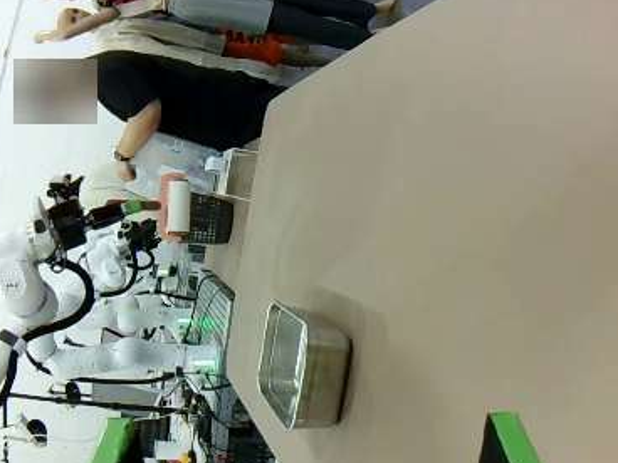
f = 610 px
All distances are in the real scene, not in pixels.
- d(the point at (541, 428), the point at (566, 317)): 7.2 cm.
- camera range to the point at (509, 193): 42.8 cm.
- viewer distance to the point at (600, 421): 30.3 cm.
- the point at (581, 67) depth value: 36.6 cm.
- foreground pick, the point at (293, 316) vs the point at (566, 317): The point at (566, 317).
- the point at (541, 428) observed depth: 34.9 cm.
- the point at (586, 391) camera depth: 31.9 cm.
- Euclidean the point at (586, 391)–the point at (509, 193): 16.3 cm.
